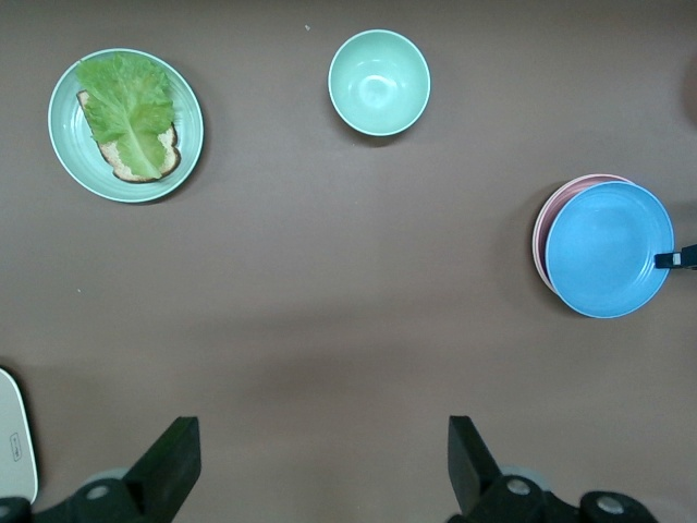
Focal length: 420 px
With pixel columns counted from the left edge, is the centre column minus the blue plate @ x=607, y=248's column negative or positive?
negative
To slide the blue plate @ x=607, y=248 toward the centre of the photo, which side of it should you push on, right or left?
right
